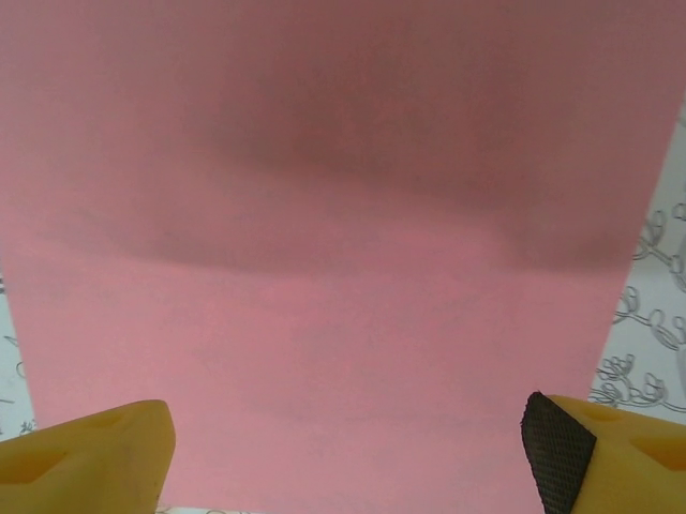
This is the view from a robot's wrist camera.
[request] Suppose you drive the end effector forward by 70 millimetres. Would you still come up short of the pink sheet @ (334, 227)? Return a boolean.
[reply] false
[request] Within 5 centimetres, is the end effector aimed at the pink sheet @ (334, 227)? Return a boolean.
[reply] true
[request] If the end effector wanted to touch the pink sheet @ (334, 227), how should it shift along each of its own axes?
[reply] left: 4 millimetres / up: 28 millimetres / forward: 43 millimetres
